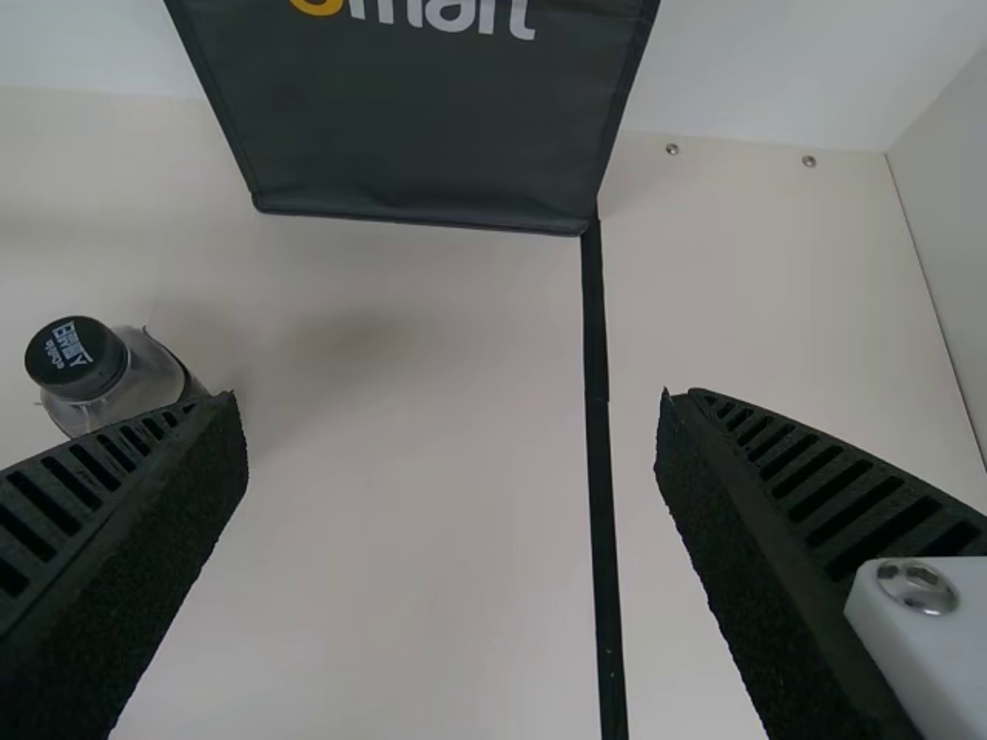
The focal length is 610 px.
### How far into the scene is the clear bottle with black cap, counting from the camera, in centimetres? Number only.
28.4

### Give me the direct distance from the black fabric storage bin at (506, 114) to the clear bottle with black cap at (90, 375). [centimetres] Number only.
30.9

